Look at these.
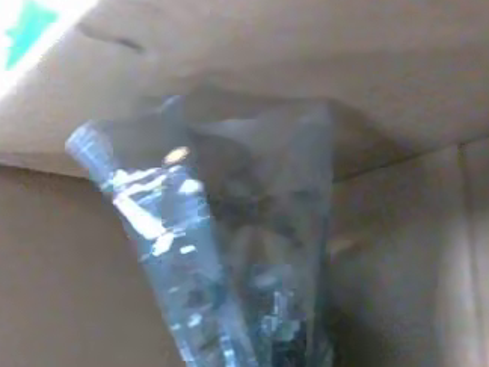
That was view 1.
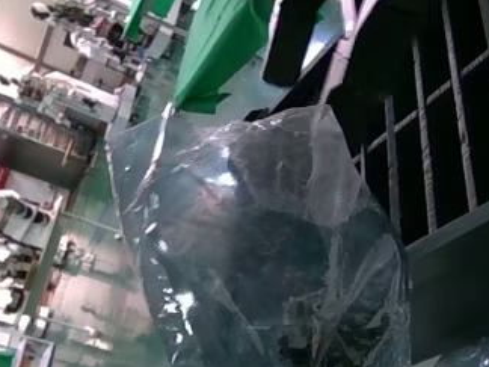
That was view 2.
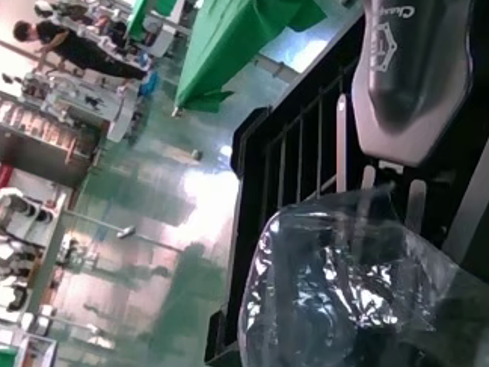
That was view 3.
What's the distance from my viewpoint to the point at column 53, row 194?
296.1 in
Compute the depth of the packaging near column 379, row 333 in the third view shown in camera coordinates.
5.8 in
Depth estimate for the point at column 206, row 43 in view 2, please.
78.7 in
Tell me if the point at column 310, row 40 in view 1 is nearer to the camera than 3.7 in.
no
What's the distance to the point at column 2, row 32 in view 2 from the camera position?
284.3 in
